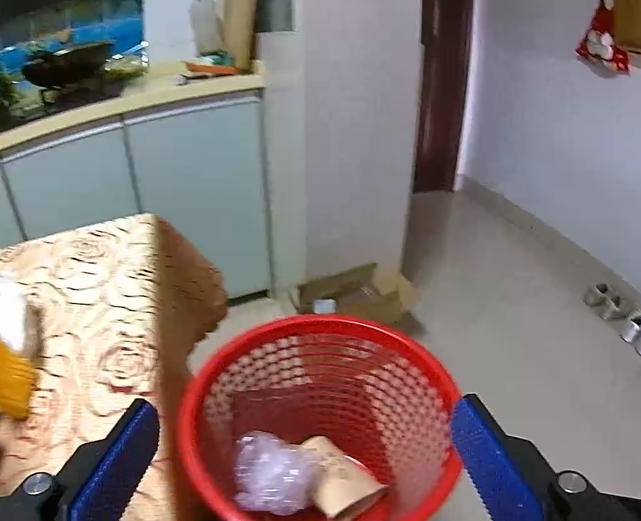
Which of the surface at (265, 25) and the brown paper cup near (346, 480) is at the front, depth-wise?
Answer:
the brown paper cup near (346, 480)
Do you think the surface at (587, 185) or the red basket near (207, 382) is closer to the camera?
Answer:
the red basket near (207, 382)
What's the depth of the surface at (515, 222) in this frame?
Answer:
1.99 m
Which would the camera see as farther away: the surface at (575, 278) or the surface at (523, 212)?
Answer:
the surface at (523, 212)
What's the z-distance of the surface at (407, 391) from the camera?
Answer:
0.33 m
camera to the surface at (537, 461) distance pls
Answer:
0.07 m
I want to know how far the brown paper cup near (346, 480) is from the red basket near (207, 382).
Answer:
0.17 m
